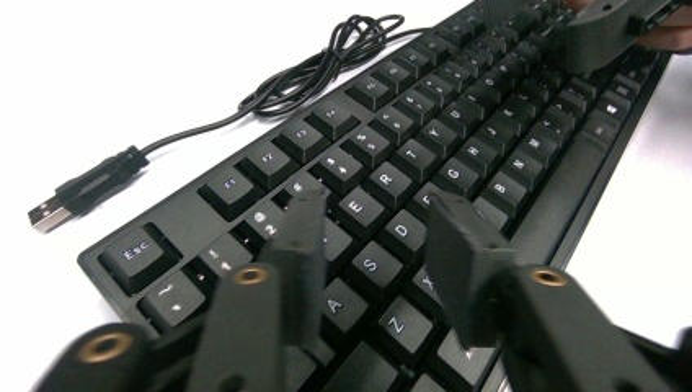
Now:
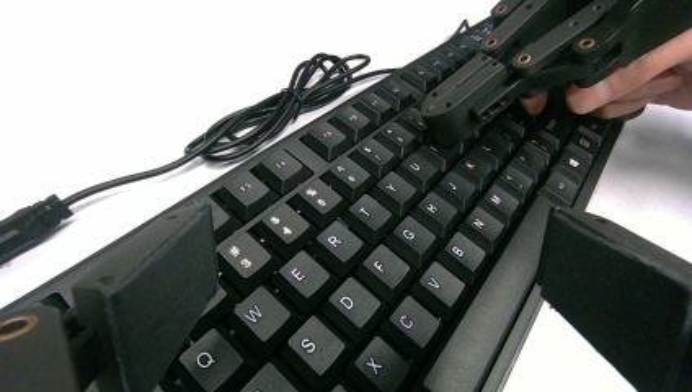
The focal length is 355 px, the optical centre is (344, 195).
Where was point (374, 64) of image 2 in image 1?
[406, 24]
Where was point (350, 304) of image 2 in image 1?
[404, 232]
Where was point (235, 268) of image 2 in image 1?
hidden
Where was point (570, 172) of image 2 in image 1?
[608, 118]
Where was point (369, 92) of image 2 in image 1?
[407, 47]
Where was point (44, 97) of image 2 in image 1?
[108, 65]
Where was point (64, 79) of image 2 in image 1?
[122, 48]
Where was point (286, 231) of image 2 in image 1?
[341, 170]
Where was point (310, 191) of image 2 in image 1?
[360, 136]
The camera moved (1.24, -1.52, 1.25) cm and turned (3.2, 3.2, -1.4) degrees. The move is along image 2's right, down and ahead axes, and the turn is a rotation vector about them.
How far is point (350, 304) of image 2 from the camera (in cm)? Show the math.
Same point in image 1: (404, 232)
Lens distortion: small
Without the rotation = (404, 232) rotated by (-3.2, -3.2, 1.4) degrees = (383, 253)
Parallax in y = 253 - 304 = -51 px
Pixels from centre = 253 - 195 = 58 px
Depth = (focal length × move down - pixels from centre × move ahead) / parallax = (355 × (-1.52) - 58 × 1.25) / (-51) = (-539.6 - 72.5) / (-51) = -612.1 / (-51) = 12.0 cm
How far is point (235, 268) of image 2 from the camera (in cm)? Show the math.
Same point in image 1: hidden, so can't triangulate
Depth ≈ 11.7 cm
